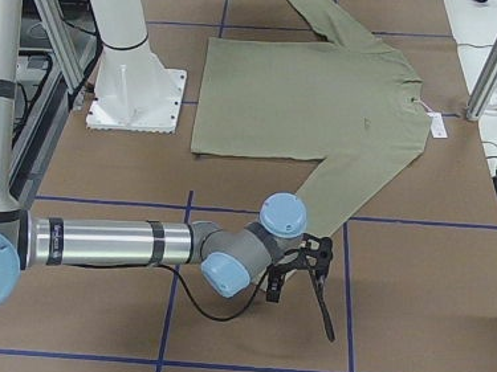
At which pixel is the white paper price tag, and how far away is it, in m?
(438, 127), 1.422 m
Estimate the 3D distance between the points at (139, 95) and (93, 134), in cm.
17.3
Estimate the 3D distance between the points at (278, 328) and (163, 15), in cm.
126.3
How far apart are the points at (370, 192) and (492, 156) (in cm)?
48.1
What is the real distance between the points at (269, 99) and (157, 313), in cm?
75.4
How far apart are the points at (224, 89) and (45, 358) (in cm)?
92.1
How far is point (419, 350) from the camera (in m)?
1.039
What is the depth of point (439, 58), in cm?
162.3
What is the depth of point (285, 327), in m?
1.066
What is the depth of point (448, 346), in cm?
104.3
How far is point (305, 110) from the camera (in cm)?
146.0
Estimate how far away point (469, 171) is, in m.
1.328
